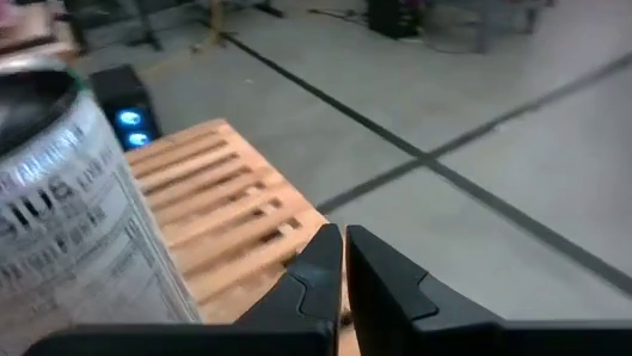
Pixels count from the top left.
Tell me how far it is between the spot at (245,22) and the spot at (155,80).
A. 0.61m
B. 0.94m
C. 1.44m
C. 1.44m
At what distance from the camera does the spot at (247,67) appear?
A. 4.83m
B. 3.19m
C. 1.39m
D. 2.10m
B. 3.19m
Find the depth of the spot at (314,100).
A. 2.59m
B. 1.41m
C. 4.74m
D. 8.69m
A. 2.59m
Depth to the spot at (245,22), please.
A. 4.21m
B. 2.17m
A. 4.21m
